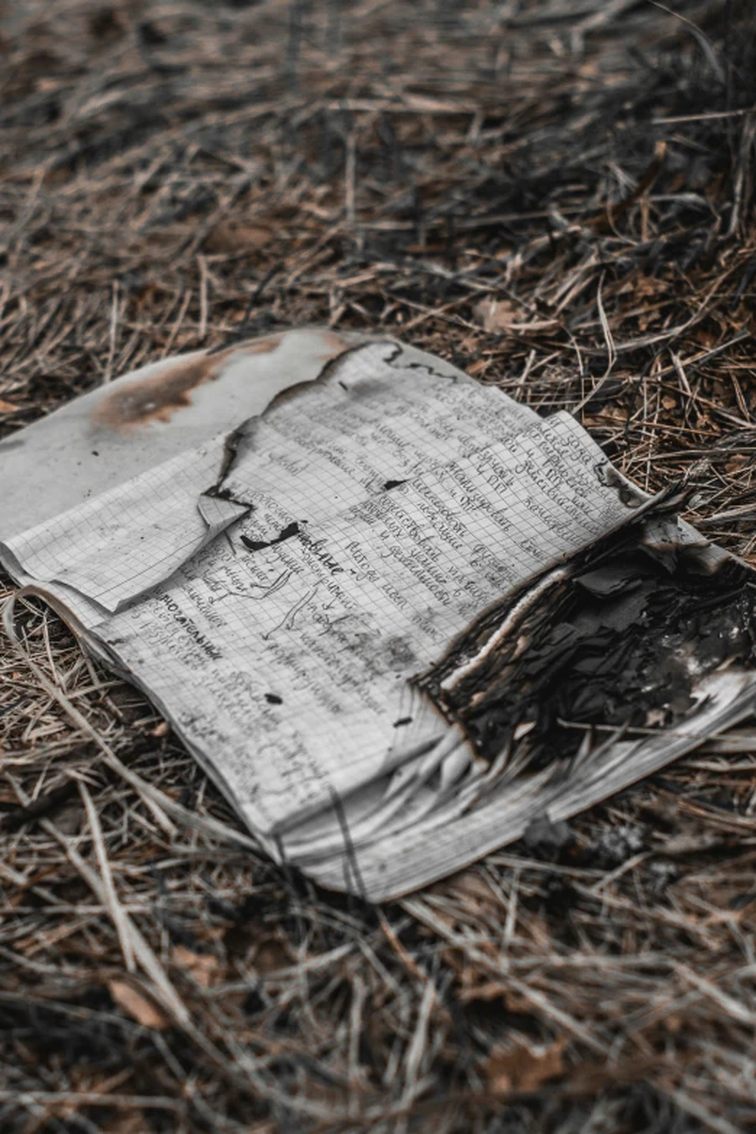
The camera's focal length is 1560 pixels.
> From this photo, how wide is the white page seen at column 341, row 603 in cm? Reply in plain English.
The physical width of the white page seen at column 341, row 603 comes out to 18 centimeters.
